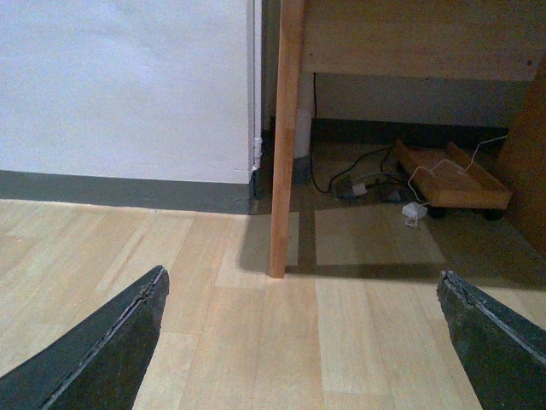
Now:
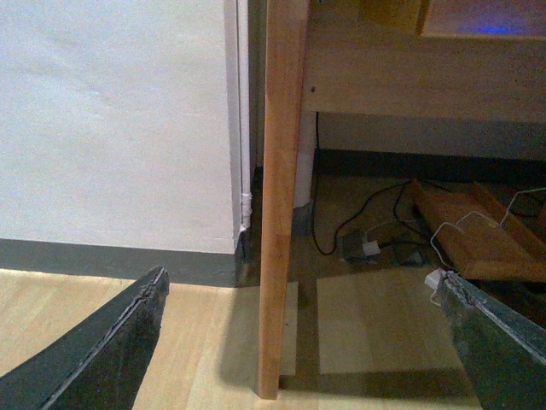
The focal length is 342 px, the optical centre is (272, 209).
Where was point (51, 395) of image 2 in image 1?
on the gripper
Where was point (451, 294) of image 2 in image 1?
on the gripper
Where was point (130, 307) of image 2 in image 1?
on the gripper
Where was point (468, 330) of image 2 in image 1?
on the gripper
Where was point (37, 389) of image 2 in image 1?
on the gripper
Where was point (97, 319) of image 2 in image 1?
on the gripper
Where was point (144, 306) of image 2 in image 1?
on the gripper
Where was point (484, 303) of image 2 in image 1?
on the gripper
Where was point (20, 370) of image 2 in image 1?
on the gripper
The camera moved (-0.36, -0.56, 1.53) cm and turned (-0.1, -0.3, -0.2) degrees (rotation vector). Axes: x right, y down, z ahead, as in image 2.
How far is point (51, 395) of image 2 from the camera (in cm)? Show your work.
Match in image 1: it moves with the camera, so can't triangulate
Estimated depth ≈ 5.7 cm
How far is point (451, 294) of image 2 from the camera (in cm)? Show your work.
Match in image 1: it moves with the camera, so can't triangulate
Estimated depth ≈ 9.5 cm
